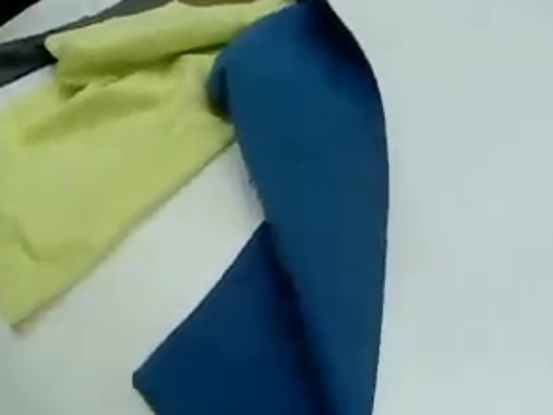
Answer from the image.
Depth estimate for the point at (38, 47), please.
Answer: around 36.1 cm
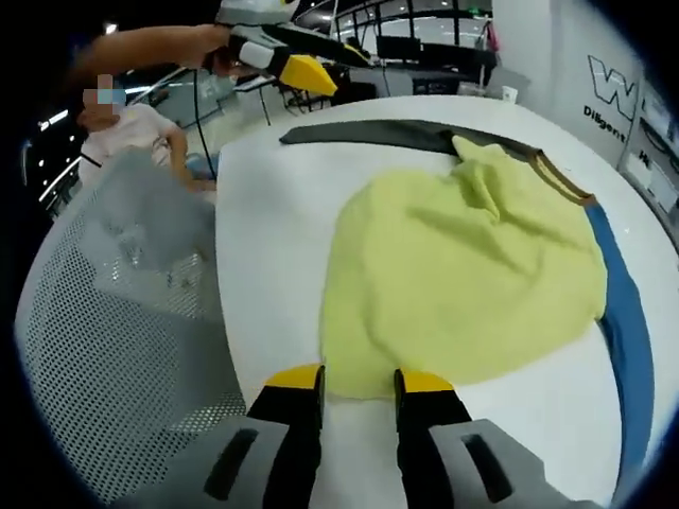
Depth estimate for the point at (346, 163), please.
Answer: around 26.2 cm
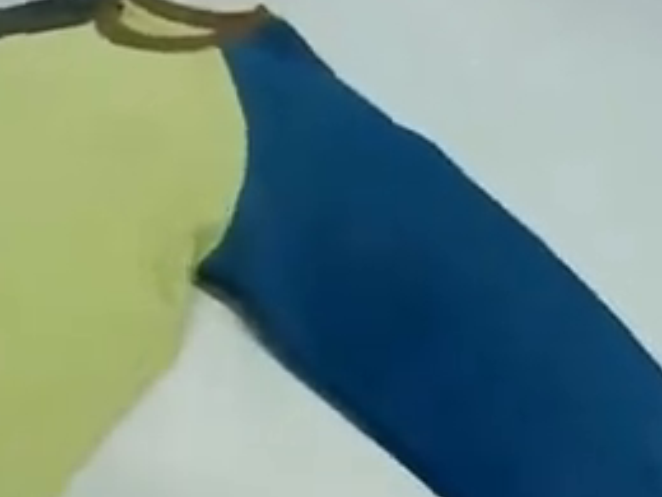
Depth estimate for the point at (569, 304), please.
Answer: around 21.7 cm
